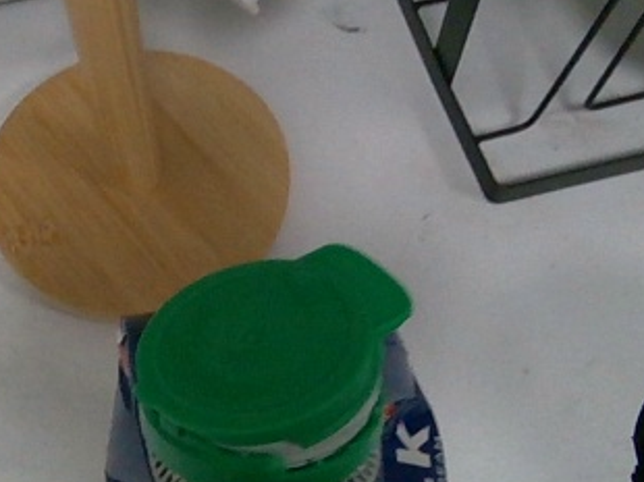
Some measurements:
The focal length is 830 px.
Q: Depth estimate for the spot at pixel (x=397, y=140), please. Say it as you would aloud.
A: Thirty-six centimetres
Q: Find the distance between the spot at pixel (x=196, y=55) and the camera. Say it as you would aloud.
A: Thirty-seven centimetres
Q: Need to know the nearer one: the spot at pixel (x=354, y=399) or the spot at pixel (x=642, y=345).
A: The spot at pixel (x=354, y=399)
